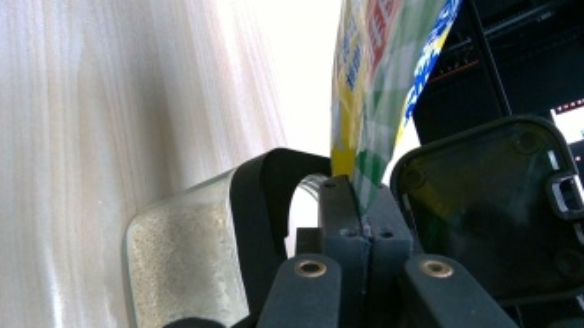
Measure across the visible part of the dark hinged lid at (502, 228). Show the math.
Actual size ≈ 7.6 cm
Endpoints: (465, 131), (531, 302)
Size in the image = √((531 - 465)² + (302 - 131)²) = 183 px
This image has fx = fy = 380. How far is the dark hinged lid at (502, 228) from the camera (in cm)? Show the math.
Depth = focal length · actual size / size in the image = 380 · 7.6 / 183 = 15.8 cm
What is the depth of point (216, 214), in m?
0.130
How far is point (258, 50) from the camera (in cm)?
29.6
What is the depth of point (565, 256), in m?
0.149
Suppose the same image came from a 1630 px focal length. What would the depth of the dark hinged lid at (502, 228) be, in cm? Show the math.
Depth = focal length · actual size / size in the image = 1630 · 7.6 / 183 = 67.7 cm
